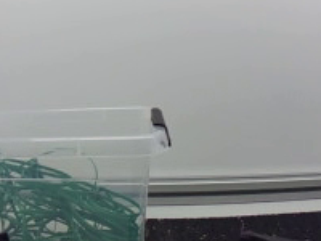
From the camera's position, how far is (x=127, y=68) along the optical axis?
60.5 centimetres

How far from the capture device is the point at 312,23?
604mm

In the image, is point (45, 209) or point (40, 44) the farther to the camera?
point (40, 44)

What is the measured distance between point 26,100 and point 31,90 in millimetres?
19

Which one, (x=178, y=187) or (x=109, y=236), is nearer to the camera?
(x=109, y=236)

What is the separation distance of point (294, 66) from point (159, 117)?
1.149ft

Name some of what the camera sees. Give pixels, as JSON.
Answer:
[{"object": "transparent bin", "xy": [32, 188]}]

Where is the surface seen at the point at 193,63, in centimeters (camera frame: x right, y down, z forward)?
(5.6, -9.6, 60.8)

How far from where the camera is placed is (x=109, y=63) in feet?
1.974

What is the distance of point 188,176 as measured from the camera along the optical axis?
633 mm

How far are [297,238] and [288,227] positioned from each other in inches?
1.78

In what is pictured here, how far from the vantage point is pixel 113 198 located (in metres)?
0.311

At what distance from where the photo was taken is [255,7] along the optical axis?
0.596m

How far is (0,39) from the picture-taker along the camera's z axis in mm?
585

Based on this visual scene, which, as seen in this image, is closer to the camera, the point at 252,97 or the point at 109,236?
the point at 109,236

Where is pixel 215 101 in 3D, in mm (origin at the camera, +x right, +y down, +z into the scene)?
(95, -32, 621)

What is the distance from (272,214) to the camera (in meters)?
0.517

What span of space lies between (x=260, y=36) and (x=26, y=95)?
420 millimetres
